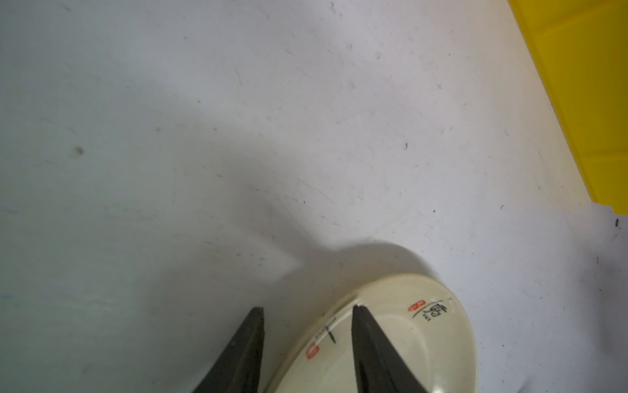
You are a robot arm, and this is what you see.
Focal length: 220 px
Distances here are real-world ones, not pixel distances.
- spatial distance the spot at pixel (140, 178) to the spot at pixel (286, 64): 7.0 cm
- excess range of the spot at pixel (352, 166) relative to the spot at pixel (256, 150): 2.0 cm
- the spot at pixel (286, 64) distance from lens: 9.5 cm
